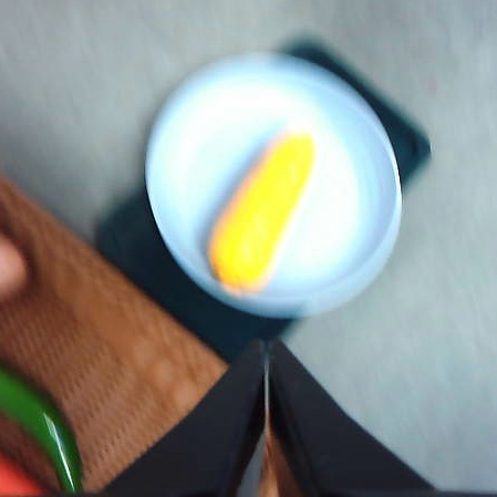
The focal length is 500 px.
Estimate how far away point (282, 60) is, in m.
0.47
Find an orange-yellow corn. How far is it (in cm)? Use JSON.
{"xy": [252, 223], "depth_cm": 37.1}
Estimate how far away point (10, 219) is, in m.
0.34
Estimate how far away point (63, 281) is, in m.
0.34
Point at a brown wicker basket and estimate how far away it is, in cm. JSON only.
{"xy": [117, 363], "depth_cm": 36.0}
